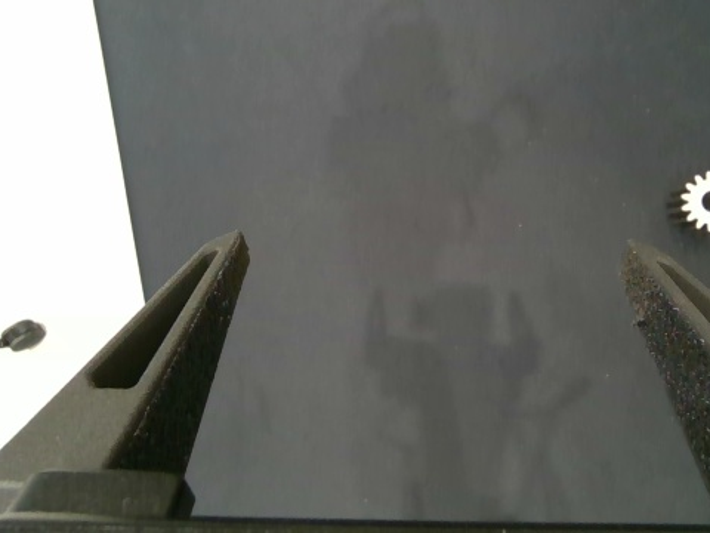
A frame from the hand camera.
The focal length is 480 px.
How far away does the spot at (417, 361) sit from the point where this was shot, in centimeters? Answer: 38.8 centimeters
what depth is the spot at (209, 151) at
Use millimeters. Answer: 423 millimeters
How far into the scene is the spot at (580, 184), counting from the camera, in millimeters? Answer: 362 millimeters
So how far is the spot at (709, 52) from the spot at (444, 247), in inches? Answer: 9.9 inches
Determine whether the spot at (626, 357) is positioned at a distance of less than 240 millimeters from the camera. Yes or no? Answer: no
